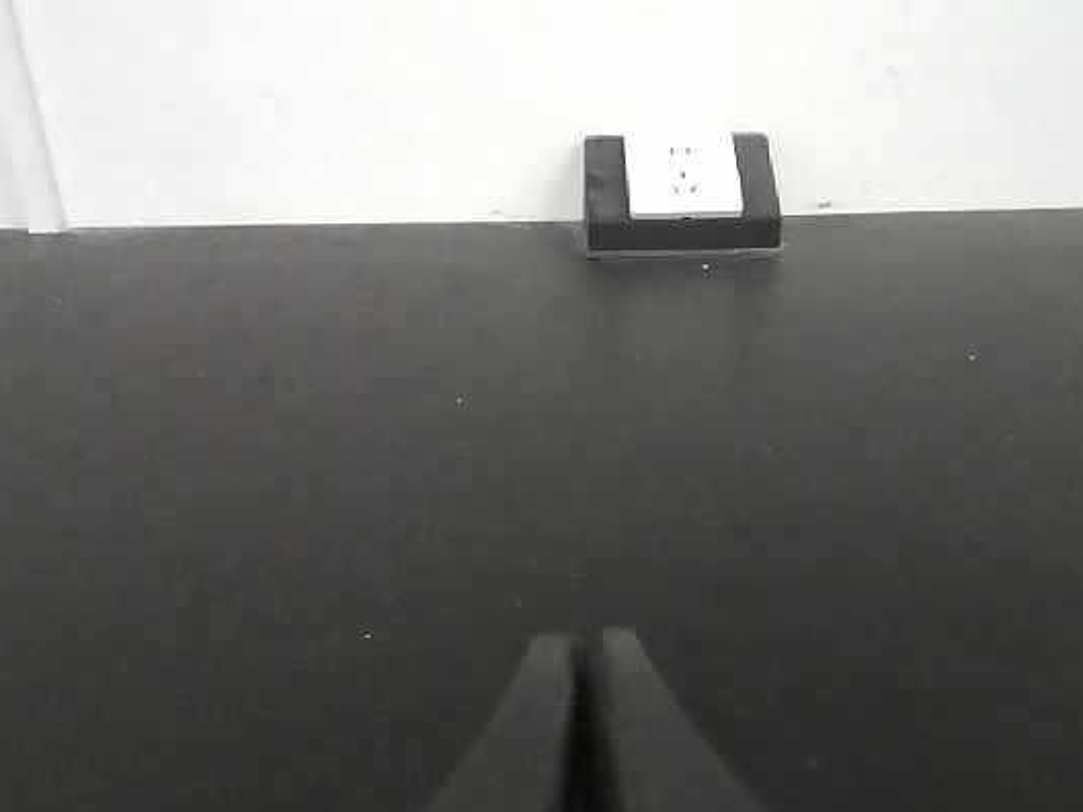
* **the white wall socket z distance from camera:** 30.7 inches
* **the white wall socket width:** 3.4 inches
